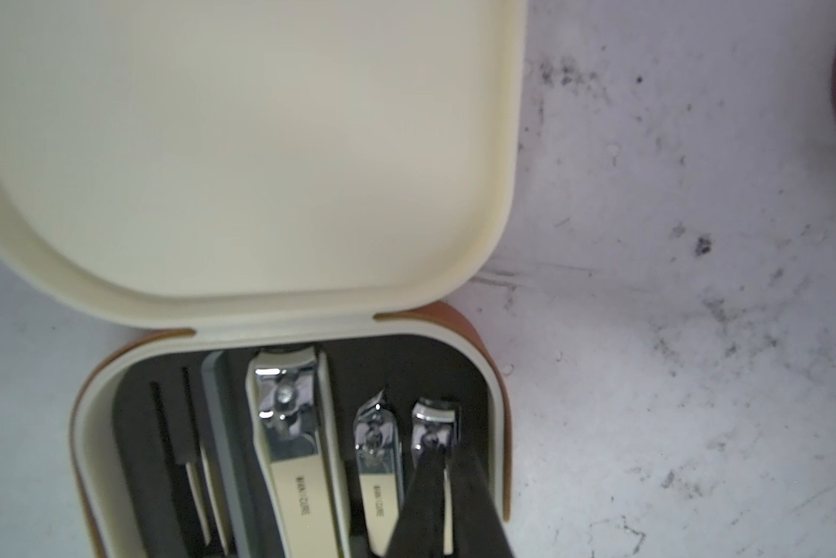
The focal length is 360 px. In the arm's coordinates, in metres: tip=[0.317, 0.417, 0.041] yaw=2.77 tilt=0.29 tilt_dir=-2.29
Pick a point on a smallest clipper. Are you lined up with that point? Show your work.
Smallest clipper: at (435, 419)
Where the gripper would land: (445, 453)
Gap right in the image ~ -0.003 m
Gap up in the image ~ 0.010 m
Image right, in the arm's axes = (cos(yaw), sin(yaw)) = (cos(2.77), sin(2.77)) = (-0.932, 0.363)
Image up, in the arm's axes = (-sin(yaw), cos(yaw)) = (-0.363, -0.932)
Move = gap right * image right + gap up * image up = -0.003 * (-0.932, 0.363) + 0.010 * (-0.363, -0.932) = (-0.001, -0.010) m
Target = tip + move = (0.317, 0.417) + (-0.001, -0.010) = (0.316, 0.407) m
Length of the move = sqrt((-0.001)**2 + (-0.010)**2) = 0.010 m
Lined up (within 0.02 m)? 0.010 < 0.02, so yes
